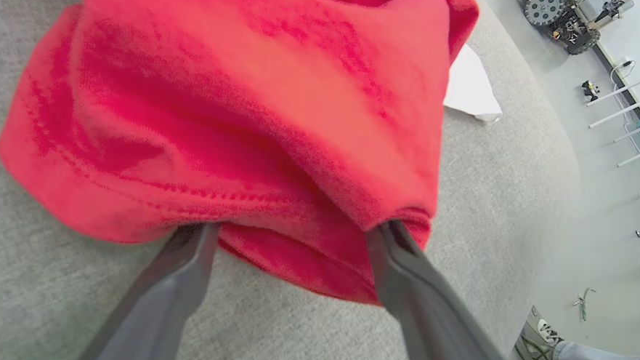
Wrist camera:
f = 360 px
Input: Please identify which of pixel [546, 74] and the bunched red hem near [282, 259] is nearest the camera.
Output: The bunched red hem near [282, 259].
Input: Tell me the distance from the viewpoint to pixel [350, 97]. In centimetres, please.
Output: 9.5 centimetres.
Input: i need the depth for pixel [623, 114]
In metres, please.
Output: 2.954 metres.
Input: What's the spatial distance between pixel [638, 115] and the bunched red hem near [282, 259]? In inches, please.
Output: 149.7 inches.
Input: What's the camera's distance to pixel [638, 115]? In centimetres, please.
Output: 294.7 centimetres.
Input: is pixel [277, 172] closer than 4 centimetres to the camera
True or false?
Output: False.
